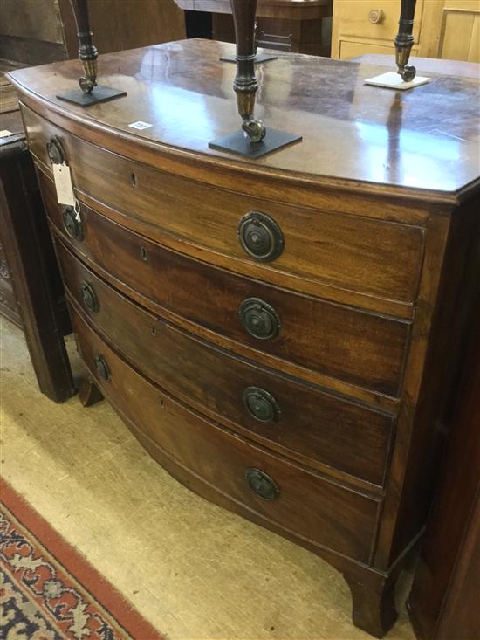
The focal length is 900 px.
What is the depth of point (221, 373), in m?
1.39
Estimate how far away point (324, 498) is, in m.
1.38
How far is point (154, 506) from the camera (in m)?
1.79
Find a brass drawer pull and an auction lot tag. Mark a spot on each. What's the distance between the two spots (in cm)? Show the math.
Brass drawer pull: at (260, 237), depth ≈ 117.7 cm
Auction lot tag: at (64, 184), depth ≈ 151.7 cm
Gap across the image ≈ 34.3 cm
Depth gap = 151.7 − 117.7 = 34.0 cm
Total distance = √(gap across the image² + depth gap²) = √(34.3² + 34.0²) = 48.3 cm
